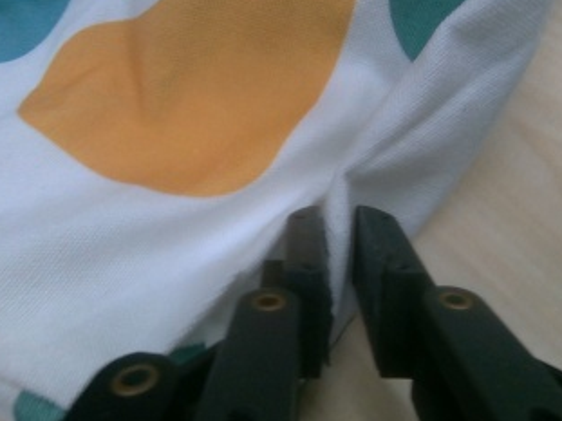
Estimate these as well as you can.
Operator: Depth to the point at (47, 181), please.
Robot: 0.129 m
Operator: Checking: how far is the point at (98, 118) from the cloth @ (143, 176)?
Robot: 0.036 m
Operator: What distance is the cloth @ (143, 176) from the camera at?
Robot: 0.125 m
